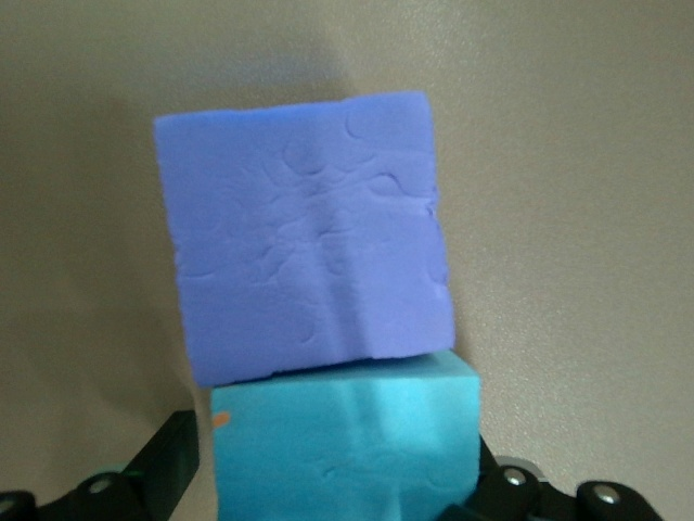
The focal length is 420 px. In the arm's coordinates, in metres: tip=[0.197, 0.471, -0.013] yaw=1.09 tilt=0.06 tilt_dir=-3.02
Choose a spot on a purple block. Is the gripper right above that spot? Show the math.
Purple block: at (308, 233)
Spot straight below the gripper: (321, 415)
Offset right in the picture ~ 0.005 m (measured parallel to the ground, though from here the point appears left of the landing spot)
Offset up in the picture ~ 0.070 m
Picture right, in the arm's axes = (cos(yaw), sin(yaw)) = (cos(1.09), sin(1.09)) = (0.462, 0.887)
Picture up, in the arm's axes = (-sin(yaw), cos(yaw)) = (-0.887, 0.462)
Move = offset right * picture right + offset up * picture up = 0.005 * (0.462, 0.887) + 0.070 * (-0.887, 0.462) = (-0.060, 0.037) m
Target = tip + move = (0.197, 0.471) + (-0.060, 0.037) = (0.137, 0.508) m
Distance to move = sqrt((-0.060)**2 + 0.037**2) = 0.070 m
Lined up (within 0.02 m)? 0.070 >= 0.02, so no
